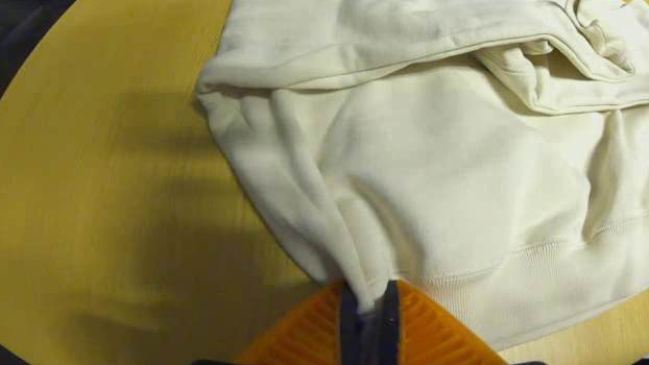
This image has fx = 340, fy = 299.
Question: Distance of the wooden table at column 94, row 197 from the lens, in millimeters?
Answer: 179 mm

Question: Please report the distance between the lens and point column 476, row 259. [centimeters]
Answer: 13.5 cm

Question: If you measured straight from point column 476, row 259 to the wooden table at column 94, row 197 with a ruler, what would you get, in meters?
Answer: 0.221 m

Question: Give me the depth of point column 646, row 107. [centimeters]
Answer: 16.1 cm

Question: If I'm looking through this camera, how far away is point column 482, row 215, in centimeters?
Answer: 14.4 cm

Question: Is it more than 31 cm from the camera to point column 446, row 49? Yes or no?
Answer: no

